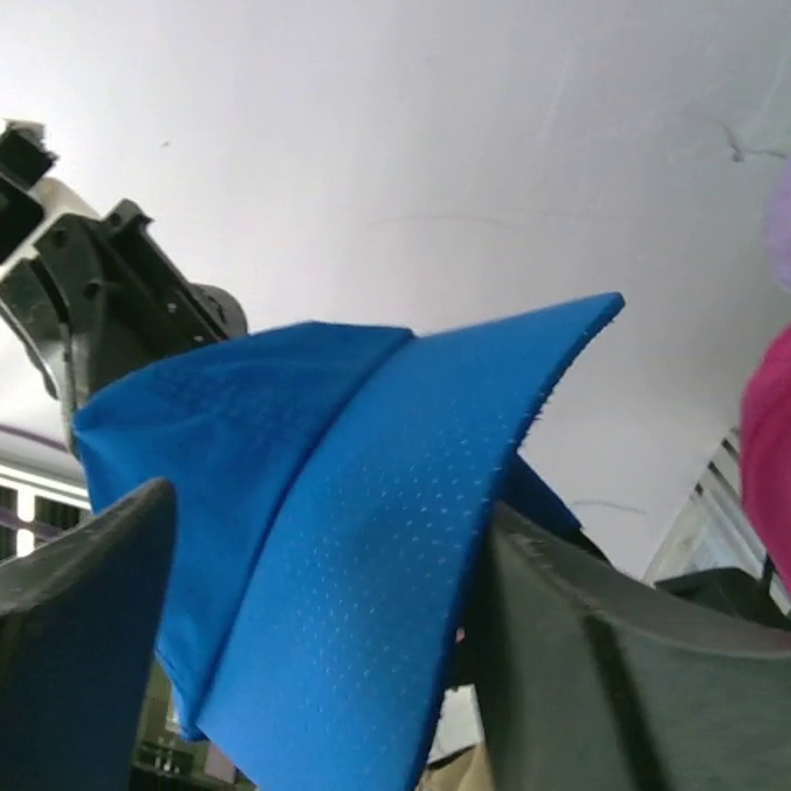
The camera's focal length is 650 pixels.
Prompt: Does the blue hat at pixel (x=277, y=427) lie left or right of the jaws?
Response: Left for the blue hat at pixel (x=277, y=427).

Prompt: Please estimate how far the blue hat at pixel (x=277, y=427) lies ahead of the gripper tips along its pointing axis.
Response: 4.0 cm in the pointing direction.

